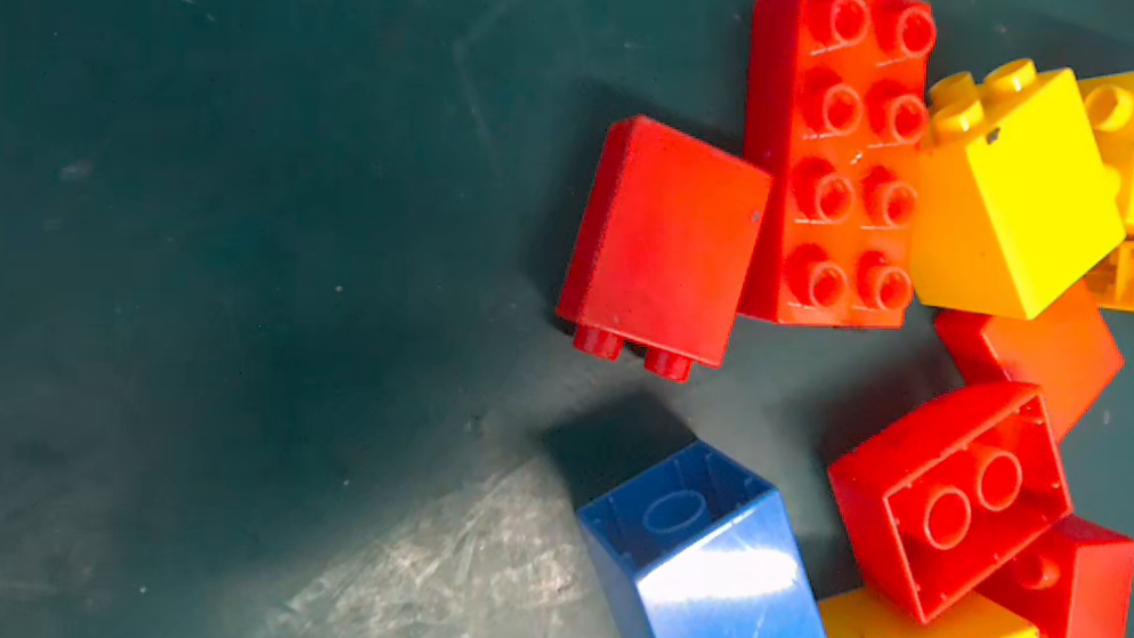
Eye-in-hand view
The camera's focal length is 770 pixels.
Input: An arrow drawn on the photo from the yellow lego @ <1017, 221> to the blue lego @ <689, 535> points which way horizontally, left or right?
Output: left
Input: If tape were laid horizontally from the left edge of the picture, which would it reach using less tape, the yellow lego @ <1017, 221> or the blue lego @ <689, 535>?
Output: the blue lego
